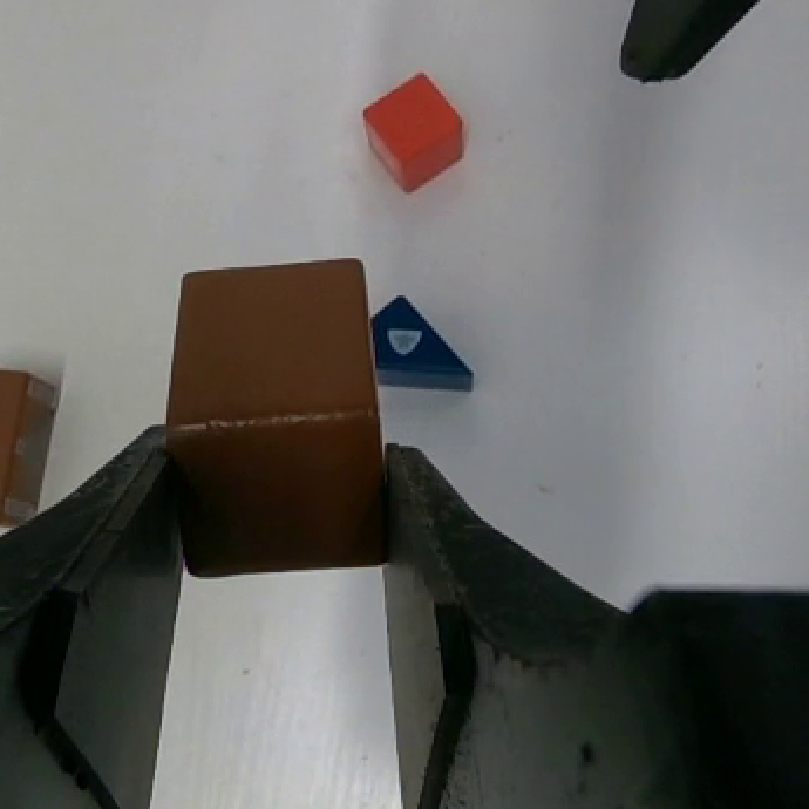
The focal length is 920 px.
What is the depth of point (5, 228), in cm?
41.0
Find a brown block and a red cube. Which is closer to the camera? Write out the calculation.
Brown block: at (270, 420), depth ≈ 12.8 cm
Red cube: at (418, 139), depth ≈ 35.8 cm
Depths: 12.8 < 35.8
Answer: brown block
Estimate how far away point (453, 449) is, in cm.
35.4
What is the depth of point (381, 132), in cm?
36.2
